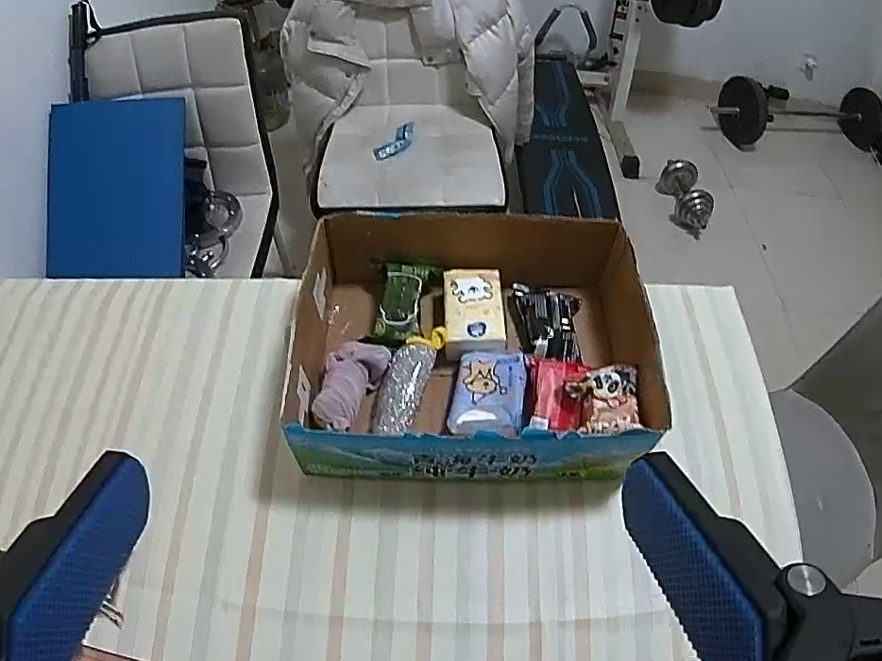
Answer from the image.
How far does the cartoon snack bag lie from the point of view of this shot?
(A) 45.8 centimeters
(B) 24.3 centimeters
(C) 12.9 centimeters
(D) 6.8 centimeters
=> (A)
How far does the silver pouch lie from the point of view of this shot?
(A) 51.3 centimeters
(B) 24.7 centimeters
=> (A)
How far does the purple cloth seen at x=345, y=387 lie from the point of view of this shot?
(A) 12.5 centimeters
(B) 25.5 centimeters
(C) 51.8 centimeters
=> (C)
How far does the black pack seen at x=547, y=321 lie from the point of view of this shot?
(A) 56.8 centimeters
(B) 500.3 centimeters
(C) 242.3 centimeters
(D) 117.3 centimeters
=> (A)
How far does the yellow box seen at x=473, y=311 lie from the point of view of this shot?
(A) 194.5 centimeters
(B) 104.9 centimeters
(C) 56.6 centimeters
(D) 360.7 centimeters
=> (C)
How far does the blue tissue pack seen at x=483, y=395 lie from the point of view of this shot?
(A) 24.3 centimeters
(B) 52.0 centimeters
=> (B)
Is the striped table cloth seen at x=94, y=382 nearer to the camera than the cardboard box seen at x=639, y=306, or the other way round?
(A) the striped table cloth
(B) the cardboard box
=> (B)
